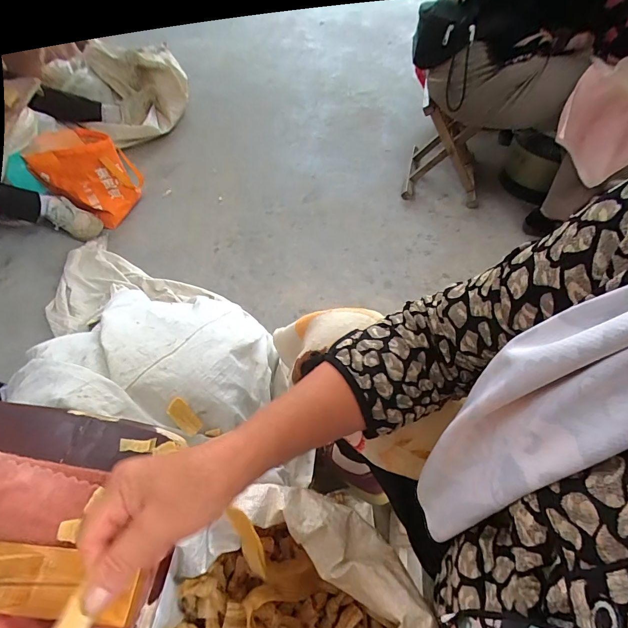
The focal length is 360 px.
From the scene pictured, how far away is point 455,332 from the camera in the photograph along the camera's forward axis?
28.4 cm

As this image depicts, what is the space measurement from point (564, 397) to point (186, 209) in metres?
1.353

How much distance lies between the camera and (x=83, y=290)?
3.528 feet

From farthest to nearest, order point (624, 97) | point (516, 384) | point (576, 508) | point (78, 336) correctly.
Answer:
point (624, 97) → point (78, 336) → point (516, 384) → point (576, 508)

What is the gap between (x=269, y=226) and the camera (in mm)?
1302

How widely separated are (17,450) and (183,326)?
305 millimetres

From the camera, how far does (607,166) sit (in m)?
0.987

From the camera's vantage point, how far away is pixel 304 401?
277 millimetres

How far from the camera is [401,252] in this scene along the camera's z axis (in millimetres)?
1193

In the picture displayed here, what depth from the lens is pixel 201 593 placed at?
38.6cm

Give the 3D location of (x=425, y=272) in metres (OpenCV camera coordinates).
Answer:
(0.360, -0.135, 1.163)

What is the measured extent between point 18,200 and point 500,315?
4.835 ft

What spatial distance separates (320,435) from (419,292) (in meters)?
0.917

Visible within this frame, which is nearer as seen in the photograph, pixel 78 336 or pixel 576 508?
pixel 576 508

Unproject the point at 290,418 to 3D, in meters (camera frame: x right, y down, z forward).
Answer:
(-0.017, 0.077, 0.265)

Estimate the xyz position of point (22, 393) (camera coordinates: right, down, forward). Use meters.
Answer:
(-0.447, 0.122, 0.550)

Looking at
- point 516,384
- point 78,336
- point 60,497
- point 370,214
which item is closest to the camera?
point 516,384

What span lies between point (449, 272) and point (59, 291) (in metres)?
1.203

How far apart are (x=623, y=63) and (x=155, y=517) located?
4.006 ft

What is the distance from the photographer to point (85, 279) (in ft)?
3.620

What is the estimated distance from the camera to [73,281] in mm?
1089

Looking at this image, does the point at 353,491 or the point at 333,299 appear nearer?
the point at 353,491

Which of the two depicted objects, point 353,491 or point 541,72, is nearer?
point 353,491
